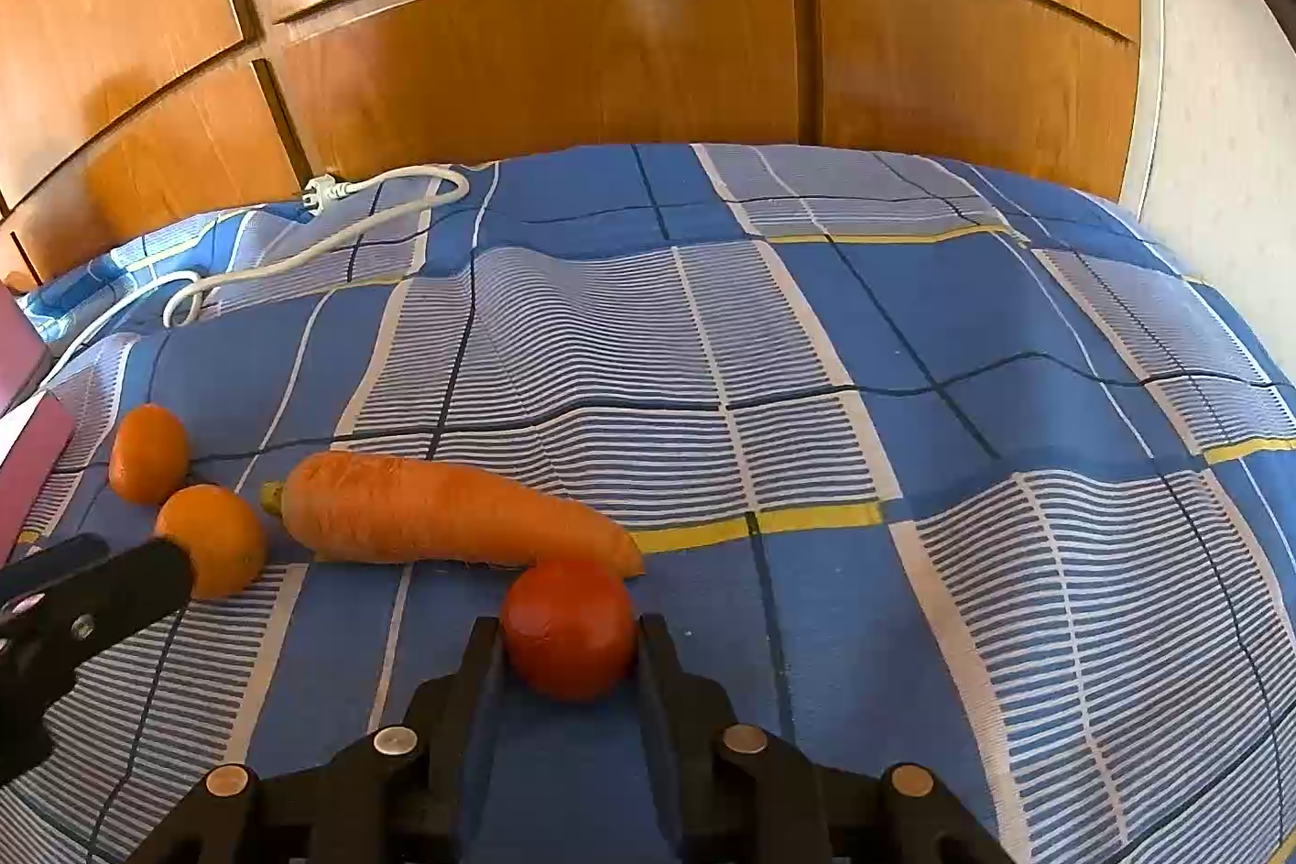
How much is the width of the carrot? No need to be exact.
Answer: roughly 1 in
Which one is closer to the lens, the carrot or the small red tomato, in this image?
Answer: the small red tomato
